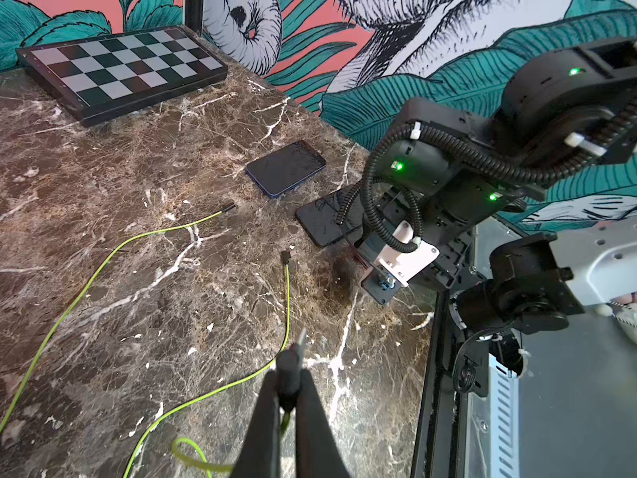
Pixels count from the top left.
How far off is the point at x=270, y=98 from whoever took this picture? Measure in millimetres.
554

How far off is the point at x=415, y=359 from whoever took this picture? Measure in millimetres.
375

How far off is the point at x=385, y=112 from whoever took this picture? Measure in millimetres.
603

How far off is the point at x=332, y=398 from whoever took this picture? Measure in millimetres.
303

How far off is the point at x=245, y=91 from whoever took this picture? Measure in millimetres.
533

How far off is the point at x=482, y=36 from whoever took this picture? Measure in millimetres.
472

